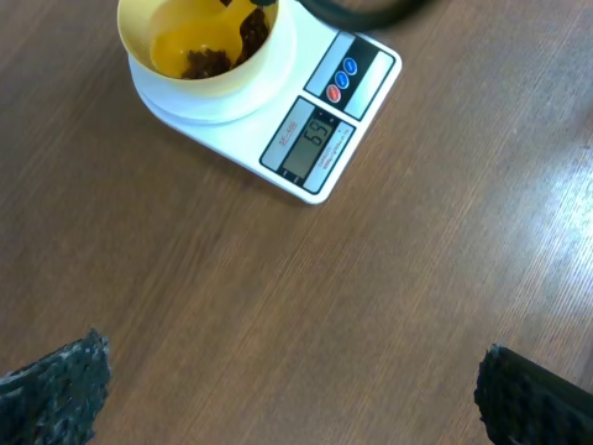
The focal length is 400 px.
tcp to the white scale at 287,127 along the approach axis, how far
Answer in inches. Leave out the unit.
10
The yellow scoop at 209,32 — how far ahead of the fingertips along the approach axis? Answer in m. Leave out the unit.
0.28
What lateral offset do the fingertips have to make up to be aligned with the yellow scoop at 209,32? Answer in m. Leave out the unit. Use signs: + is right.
-0.07
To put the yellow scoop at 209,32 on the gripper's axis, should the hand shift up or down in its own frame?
up
